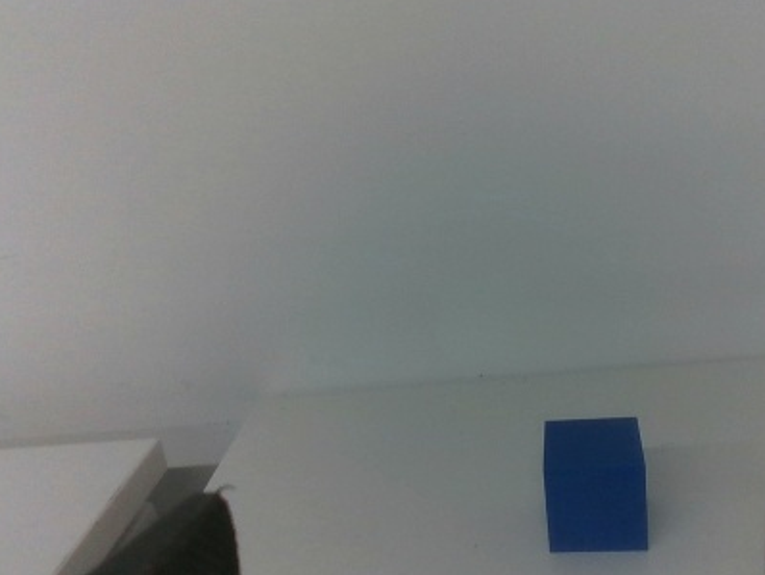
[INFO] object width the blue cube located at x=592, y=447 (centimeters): 4.9
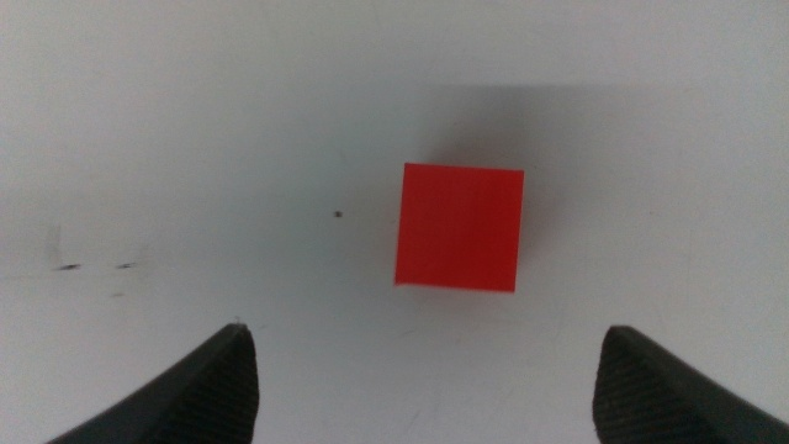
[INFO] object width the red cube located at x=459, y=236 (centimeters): 4.8
